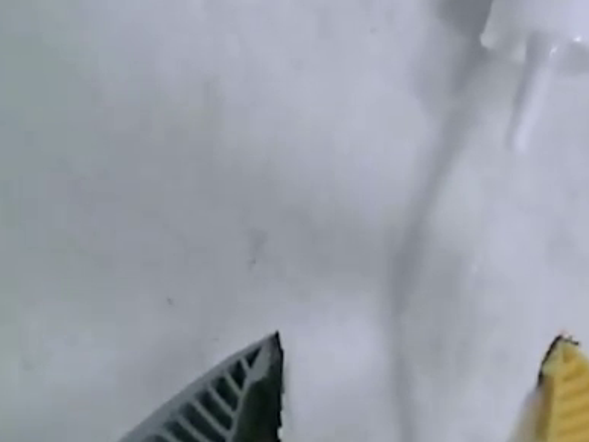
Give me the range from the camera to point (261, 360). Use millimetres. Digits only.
122
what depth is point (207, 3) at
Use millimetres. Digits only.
140
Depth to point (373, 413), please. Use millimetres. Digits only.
143
